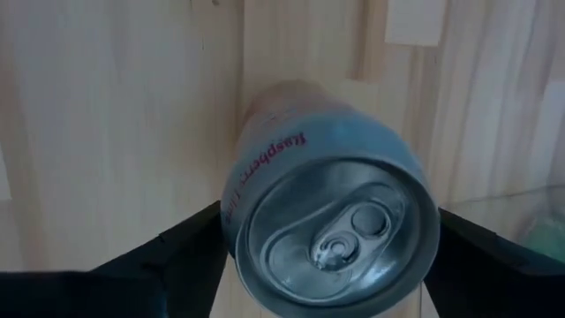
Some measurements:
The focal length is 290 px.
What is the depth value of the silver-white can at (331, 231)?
78 mm

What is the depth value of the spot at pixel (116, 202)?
187 mm

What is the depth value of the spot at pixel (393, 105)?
204 mm

